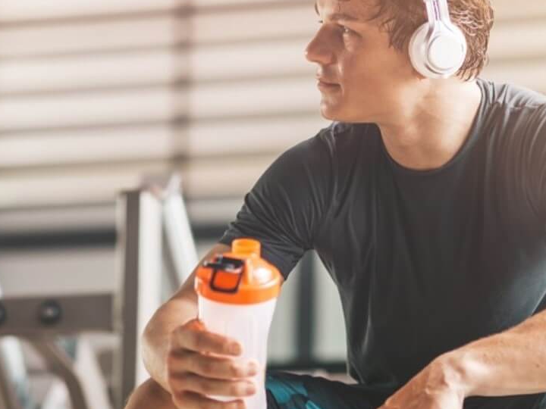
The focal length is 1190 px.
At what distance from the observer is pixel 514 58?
17.8 ft

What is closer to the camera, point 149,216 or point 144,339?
point 144,339

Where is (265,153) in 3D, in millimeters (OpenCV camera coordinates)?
(-35, -247, 5774)

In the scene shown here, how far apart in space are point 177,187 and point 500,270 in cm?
119

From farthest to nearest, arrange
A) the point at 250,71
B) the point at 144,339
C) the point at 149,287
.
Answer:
1. the point at 250,71
2. the point at 149,287
3. the point at 144,339

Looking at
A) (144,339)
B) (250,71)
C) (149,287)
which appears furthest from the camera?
(250,71)

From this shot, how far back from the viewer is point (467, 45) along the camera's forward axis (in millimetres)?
1472

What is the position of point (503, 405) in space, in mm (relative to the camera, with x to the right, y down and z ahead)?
(267, 233, 1386)

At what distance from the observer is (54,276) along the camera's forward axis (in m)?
6.07

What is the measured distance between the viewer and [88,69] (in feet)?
20.3

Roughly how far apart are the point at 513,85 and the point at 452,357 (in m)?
0.48

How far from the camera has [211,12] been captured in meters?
6.03

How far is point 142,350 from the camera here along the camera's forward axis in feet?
4.62

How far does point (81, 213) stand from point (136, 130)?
1.67ft

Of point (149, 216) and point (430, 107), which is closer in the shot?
point (430, 107)

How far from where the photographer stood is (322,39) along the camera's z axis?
1453mm

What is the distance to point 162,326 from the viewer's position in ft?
4.53

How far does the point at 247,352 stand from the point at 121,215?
4.41ft

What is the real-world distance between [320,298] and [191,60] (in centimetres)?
140

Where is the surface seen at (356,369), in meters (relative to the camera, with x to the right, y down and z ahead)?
(0.11, 0.22, 1.56)

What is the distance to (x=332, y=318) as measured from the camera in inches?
221

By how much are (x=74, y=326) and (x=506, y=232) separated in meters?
1.27

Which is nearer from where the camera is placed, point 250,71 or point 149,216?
point 149,216
